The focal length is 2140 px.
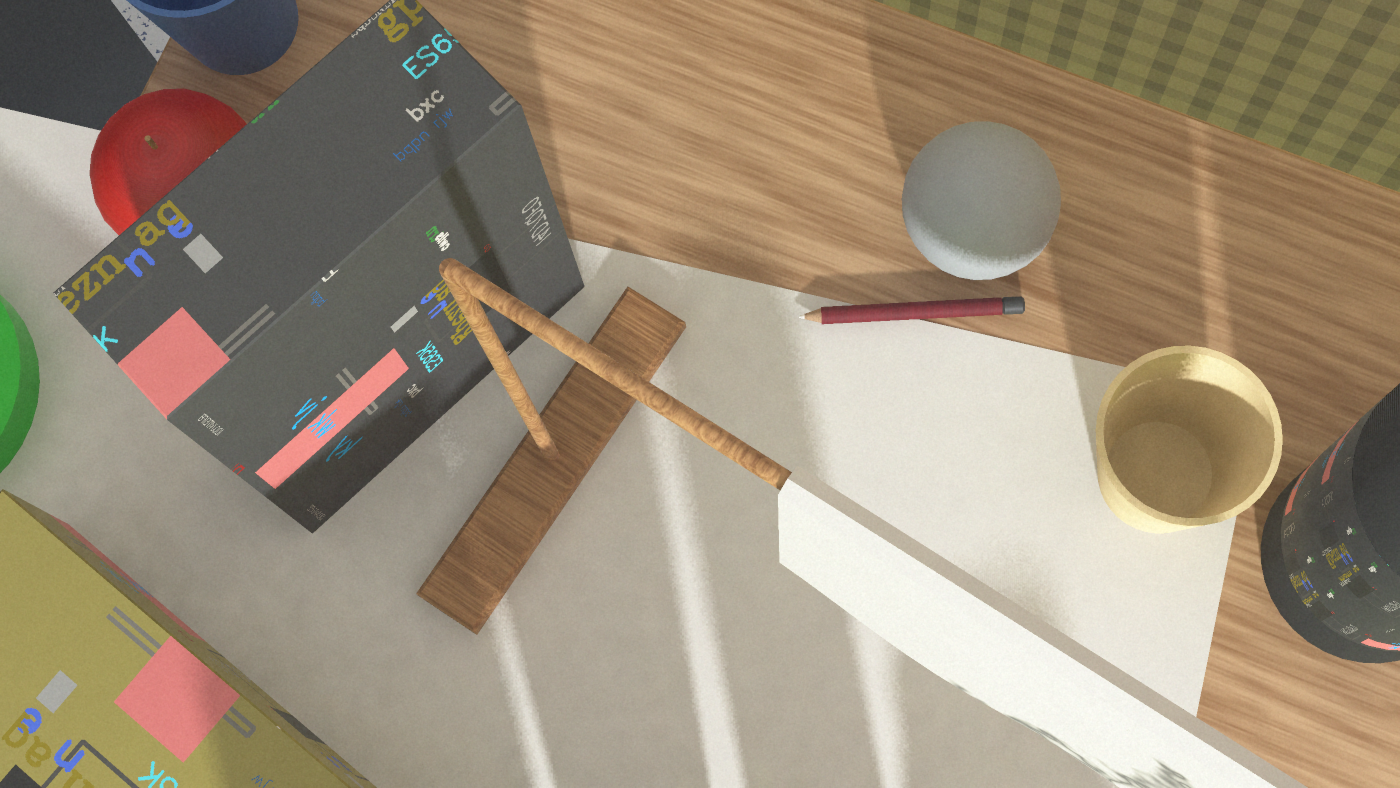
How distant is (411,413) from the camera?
892 mm

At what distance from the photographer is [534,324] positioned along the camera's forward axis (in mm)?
639

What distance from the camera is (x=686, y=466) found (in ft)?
3.005

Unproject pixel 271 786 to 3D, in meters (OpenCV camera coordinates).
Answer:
(-0.163, 0.149, 0.812)

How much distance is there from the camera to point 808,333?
0.927m

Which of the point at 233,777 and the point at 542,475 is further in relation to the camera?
the point at 542,475

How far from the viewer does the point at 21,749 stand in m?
0.820

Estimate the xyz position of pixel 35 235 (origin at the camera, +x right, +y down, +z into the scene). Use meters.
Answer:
(-0.297, -0.071, 0.955)

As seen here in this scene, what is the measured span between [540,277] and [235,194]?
0.601 feet

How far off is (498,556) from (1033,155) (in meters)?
0.278

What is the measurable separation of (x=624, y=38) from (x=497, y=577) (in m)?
0.252

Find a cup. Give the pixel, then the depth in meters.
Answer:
[1185, 440], 0.904 meters

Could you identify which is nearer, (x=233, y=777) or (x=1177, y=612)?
(x=233, y=777)

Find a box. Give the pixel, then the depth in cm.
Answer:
(334, 265), 71.7 cm

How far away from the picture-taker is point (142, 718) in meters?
0.821

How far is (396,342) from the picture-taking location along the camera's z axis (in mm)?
814

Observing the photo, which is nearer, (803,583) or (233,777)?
(233,777)

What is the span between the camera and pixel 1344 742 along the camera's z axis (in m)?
0.875

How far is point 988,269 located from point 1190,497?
0.129 meters
